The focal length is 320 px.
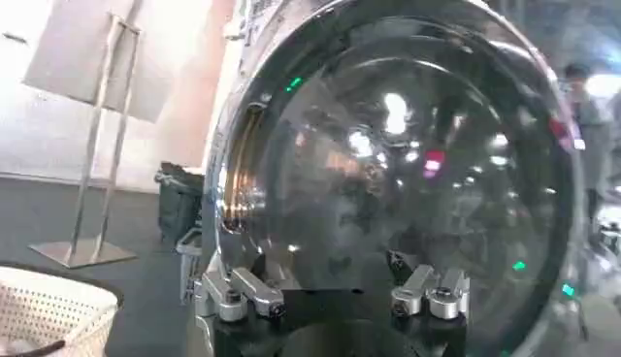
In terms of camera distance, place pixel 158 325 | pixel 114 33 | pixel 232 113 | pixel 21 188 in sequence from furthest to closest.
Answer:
pixel 21 188
pixel 114 33
pixel 158 325
pixel 232 113

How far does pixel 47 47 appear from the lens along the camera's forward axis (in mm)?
1211

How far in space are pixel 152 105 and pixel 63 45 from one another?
0.51 metres

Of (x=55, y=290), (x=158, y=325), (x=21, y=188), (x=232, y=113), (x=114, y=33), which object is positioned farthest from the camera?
(x=21, y=188)

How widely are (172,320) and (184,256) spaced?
223 mm

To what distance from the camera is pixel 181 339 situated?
3.091 ft

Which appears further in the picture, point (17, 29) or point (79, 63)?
point (17, 29)

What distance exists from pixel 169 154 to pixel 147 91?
170.5 cm

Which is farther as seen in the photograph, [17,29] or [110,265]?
[17,29]

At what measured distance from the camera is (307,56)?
437 mm

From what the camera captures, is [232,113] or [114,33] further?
[114,33]

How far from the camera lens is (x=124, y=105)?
1.58 meters

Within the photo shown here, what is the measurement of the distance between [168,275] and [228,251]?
1.07 meters

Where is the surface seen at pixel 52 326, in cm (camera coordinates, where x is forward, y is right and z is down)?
(68.4, -56.9, 31.3)

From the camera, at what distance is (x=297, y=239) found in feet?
1.57

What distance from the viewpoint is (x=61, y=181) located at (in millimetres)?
2869

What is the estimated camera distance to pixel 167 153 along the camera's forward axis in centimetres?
324.0

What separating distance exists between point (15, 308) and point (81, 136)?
2.81 meters

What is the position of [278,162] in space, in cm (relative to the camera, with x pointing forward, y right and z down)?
(49.5, -5.3, -3.2)

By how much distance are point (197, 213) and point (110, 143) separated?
1.71 metres

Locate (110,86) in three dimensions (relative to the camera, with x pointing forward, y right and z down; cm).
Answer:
(149.2, -96.7, -45.8)

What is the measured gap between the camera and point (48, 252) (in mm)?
1314

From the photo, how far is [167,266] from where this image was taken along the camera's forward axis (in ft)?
4.83
